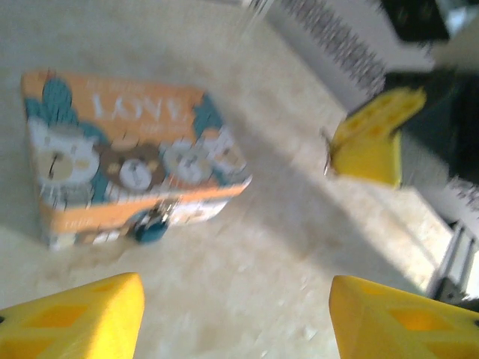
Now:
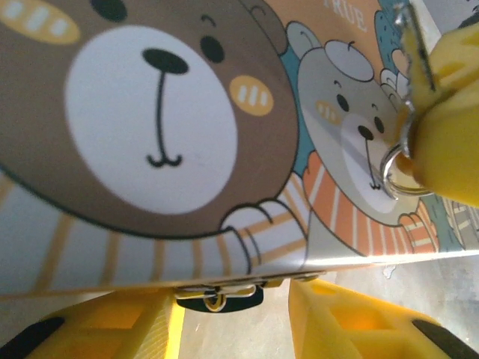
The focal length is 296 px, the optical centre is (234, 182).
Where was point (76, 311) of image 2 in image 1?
on the gripper
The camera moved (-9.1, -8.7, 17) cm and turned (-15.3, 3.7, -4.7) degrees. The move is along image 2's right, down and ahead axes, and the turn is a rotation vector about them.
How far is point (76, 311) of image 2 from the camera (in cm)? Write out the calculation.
In image 1: it moves with the camera, so can't triangulate
Depth by eye ≈ 6.8 cm
